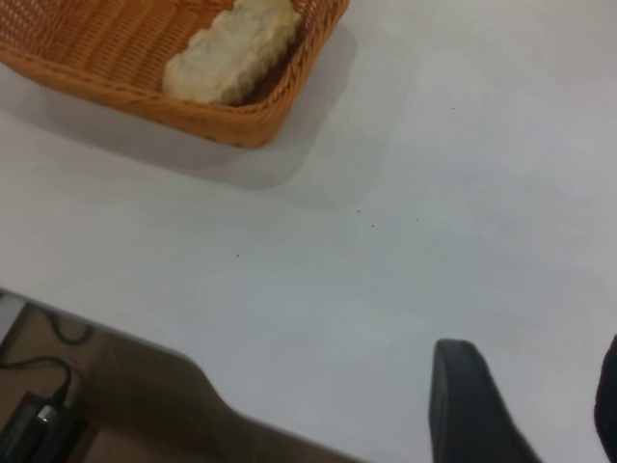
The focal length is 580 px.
**pixel (x=415, y=392) vs pixel (x=565, y=85), which is further away**
pixel (x=565, y=85)

**Distance from camera to pixel (x=145, y=204): does it exceed 20 centimeters? (yes/no)**
Yes

**What distance is pixel (x=224, y=268) from the camera at? Answer in centimeters. Just the number.**
45.8

**Pixel (x=121, y=318) from pixel (x=261, y=68), distance? Answer in centimeters. Just the number.**
23.1

**Based on this photo, what's the distance between pixel (x=224, y=268) and pixel (x=415, y=392)? Answer in centimeters. Just the number.**
16.9

**dist pixel (x=145, y=204) to pixel (x=356, y=313)? Answer in centimeters. Just the number.**
19.4

**How far away from the viewer does pixel (x=356, y=313) sit? Answer in centimeters. Just the number.**
44.1

